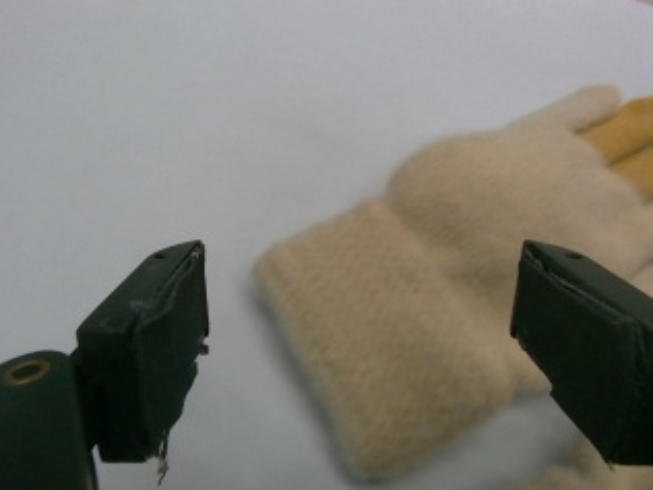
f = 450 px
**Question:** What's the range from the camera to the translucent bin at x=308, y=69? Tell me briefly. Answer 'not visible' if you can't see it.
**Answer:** not visible

